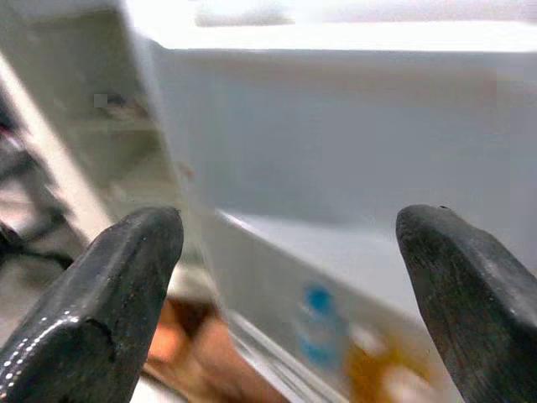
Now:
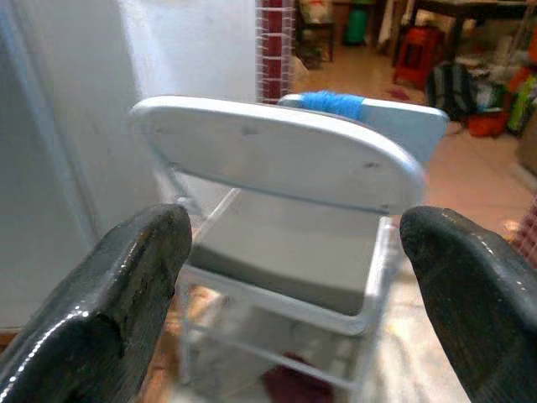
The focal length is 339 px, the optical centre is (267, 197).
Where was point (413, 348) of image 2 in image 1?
out of view
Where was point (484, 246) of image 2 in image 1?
on the gripper
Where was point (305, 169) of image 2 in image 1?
out of view
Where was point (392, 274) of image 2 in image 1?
out of view
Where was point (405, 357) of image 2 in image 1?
out of view
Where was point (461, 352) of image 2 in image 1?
on the gripper
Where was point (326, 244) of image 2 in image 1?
out of view
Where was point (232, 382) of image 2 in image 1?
out of view
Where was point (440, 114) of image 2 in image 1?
out of view
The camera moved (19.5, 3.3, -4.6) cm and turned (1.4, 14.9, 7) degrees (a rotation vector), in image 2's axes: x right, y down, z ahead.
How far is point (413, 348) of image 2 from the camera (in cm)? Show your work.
In image 1: out of view, so can't triangulate
Estimated depth ~ 91.5 cm
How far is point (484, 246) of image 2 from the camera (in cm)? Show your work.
In image 1: it moves with the camera, so can't triangulate
Estimated depth ~ 6.9 cm
